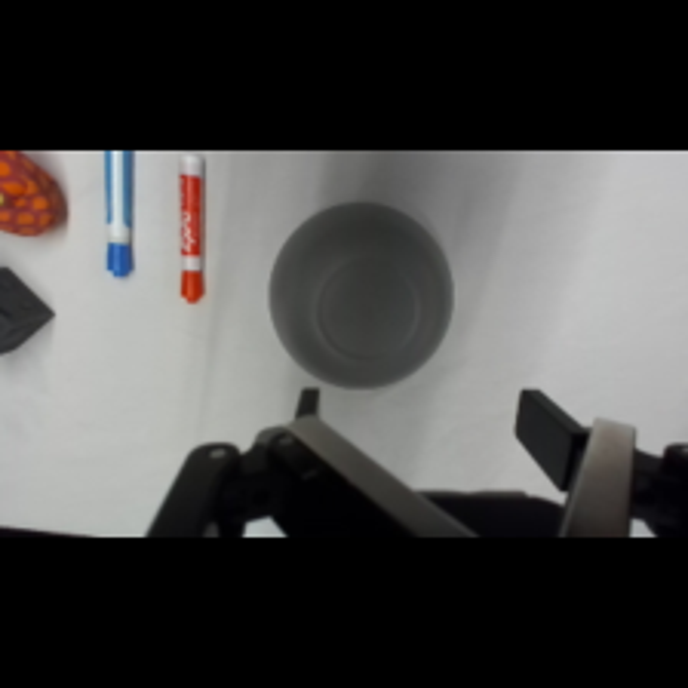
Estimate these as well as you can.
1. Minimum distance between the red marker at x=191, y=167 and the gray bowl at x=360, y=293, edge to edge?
6.1 centimeters
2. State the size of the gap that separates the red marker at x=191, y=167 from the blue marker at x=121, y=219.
4.3 centimeters
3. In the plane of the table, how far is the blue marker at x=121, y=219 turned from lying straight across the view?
83°
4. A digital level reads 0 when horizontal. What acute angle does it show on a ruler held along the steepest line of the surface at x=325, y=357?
22°
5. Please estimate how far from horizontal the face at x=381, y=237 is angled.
32°
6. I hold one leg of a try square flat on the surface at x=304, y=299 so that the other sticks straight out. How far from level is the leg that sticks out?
65°
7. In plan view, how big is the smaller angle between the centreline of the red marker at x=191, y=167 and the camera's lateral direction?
85°
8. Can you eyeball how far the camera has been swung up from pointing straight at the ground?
15°
